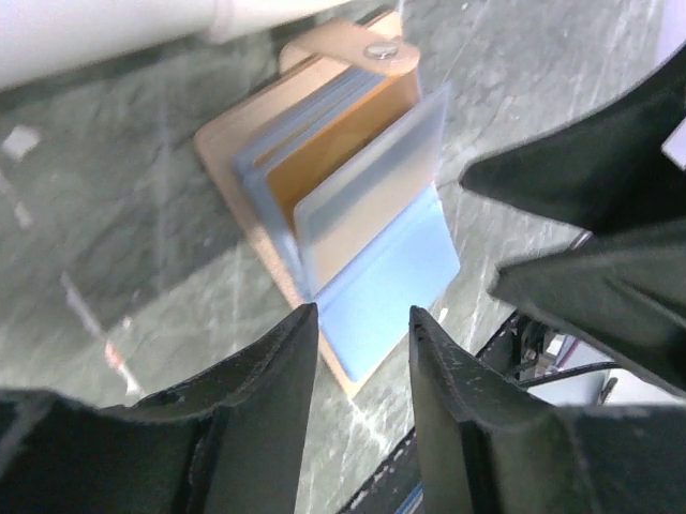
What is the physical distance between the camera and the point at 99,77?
0.130 meters

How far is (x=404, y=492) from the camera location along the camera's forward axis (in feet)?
1.124

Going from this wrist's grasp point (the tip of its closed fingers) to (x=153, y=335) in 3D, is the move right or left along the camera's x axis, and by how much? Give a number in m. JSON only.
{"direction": "left", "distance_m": 0.071}

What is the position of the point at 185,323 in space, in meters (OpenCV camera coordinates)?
(-0.056, 0.024, 0.171)

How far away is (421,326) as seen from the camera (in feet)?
0.402

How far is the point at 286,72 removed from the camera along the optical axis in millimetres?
167

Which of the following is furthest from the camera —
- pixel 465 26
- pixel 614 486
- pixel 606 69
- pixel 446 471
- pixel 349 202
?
pixel 606 69

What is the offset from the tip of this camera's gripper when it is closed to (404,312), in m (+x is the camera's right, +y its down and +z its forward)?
(0.027, 0.012, 0.101)

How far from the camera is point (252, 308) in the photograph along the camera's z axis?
19.0 cm

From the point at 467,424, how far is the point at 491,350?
343mm

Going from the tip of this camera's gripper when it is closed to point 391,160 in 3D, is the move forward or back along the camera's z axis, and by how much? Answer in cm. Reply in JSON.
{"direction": "forward", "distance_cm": 3.4}

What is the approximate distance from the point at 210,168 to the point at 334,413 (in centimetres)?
15.3

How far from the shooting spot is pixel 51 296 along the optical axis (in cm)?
13.8

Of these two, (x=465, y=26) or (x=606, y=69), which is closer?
(x=465, y=26)

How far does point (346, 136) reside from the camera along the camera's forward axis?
0.173 metres

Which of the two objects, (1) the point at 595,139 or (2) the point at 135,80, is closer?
(2) the point at 135,80

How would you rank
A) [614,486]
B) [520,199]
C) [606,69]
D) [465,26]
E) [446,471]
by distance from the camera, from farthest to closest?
1. [606,69]
2. [465,26]
3. [520,199]
4. [446,471]
5. [614,486]

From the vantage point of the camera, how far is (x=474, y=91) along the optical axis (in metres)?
0.255

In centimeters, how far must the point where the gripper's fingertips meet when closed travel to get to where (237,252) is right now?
5.7

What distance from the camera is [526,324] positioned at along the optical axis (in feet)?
1.329

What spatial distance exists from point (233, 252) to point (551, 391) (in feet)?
1.702

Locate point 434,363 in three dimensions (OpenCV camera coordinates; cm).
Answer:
(1.9, 2.2, 9.5)

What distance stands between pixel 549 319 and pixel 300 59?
12.6 cm

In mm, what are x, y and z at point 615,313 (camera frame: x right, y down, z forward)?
(90, 19, 146)

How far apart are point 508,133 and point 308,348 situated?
8.83 inches

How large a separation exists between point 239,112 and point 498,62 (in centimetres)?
17.8

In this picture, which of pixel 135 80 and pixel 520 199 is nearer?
pixel 135 80
